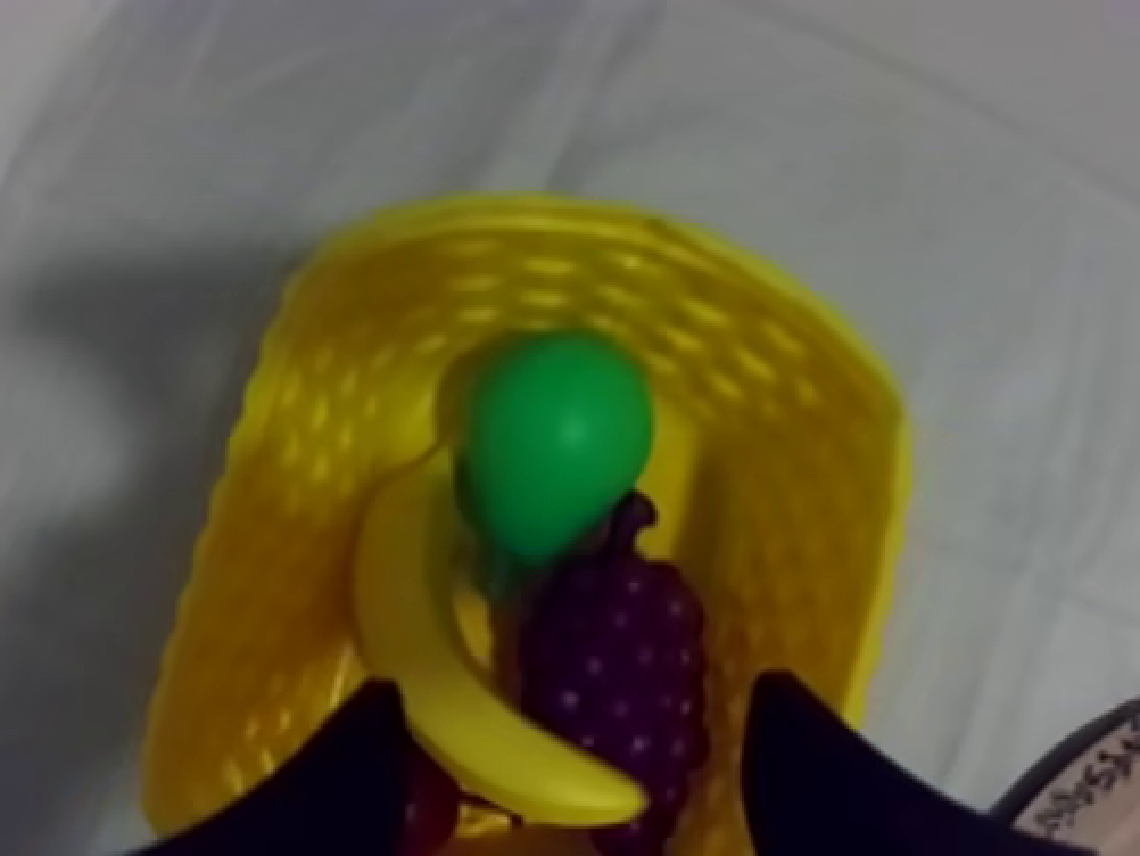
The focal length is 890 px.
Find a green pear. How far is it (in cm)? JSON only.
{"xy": [556, 445], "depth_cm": 27.3}
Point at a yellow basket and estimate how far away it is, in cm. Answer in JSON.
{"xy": [797, 342], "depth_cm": 25.9}
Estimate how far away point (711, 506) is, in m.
0.307
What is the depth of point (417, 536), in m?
0.281
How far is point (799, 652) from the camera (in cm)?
25.6
